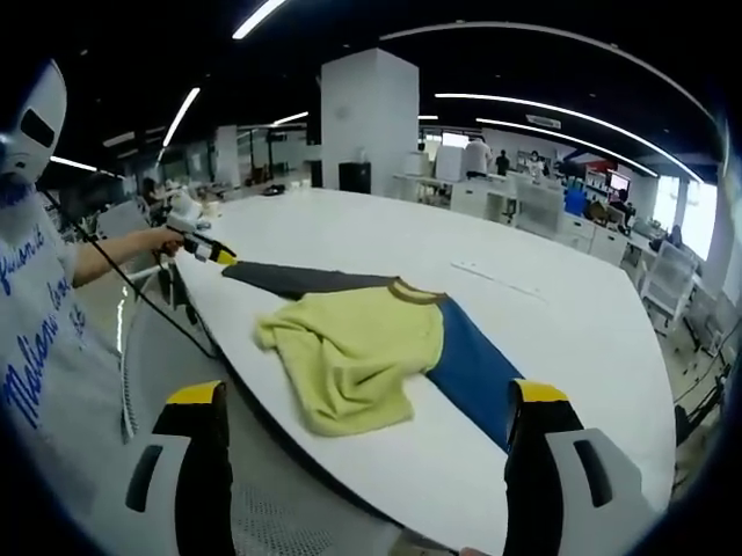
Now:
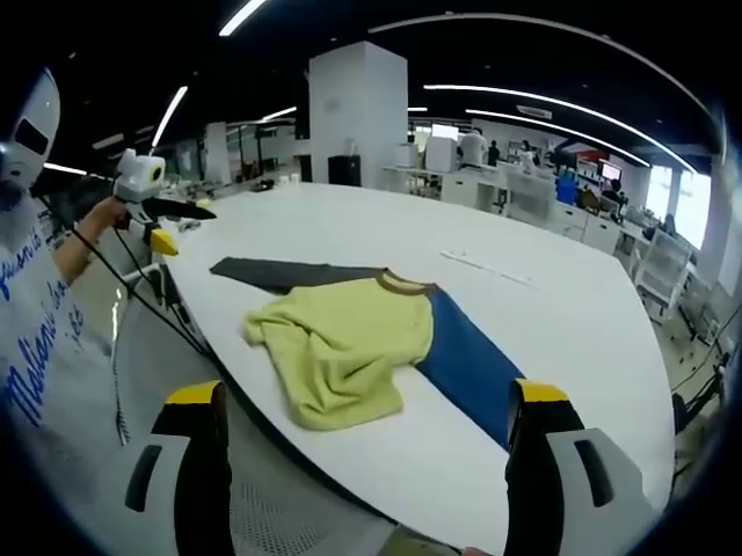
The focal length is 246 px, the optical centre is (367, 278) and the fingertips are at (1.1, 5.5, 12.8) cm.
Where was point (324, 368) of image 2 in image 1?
[336, 375]
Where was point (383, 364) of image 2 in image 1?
[394, 372]
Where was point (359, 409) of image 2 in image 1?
[371, 416]
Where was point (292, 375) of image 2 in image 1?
[304, 381]
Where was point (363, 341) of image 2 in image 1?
[375, 348]
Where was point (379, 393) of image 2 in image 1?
[390, 400]
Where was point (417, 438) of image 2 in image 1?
[426, 445]
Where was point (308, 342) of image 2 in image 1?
[321, 348]
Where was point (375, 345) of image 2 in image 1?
[386, 353]
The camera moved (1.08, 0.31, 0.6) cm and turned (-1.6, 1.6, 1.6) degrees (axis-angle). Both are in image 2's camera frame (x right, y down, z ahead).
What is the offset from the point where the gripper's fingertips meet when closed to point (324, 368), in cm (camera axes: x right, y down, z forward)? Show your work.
Match in image 1: (336, 375)
Lens distortion: small
Corrected for the turn = (336, 375) rotated by (1.6, -1.6, -1.6) degrees = (332, 368)
Parallax in x = 332 - 324 = 8 px, too small to triangulate
Depth by eye: about 28.9 cm
Right of the camera: about -5.4 cm
Down from the camera: about 11.3 cm
From the fingertips = (right, down, depth) - fingertips = (-5.4, 11.3, 28.9) - (1.1, 5.5, 12.8) = (-6.5, 5.8, 16.1) cm
Between the fingers? no
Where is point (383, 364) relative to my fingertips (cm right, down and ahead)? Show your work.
Match in image 1: (394, 372)
Lens distortion: small
Corrected for the turn = (394, 372) rotated by (1.6, -1.6, -1.6) degrees = (389, 363)
Parallax in x = 389 - 383 = 6 px, too small to triangulate
Depth by eye: about 30.3 cm
Right of the camera: about 2.0 cm
Down from the camera: about 11.0 cm
From the fingertips = (right, down, depth) - fingertips = (2.0, 11.0, 30.3) - (1.1, 5.5, 12.8) = (0.9, 5.5, 17.5) cm
Between the fingers? no
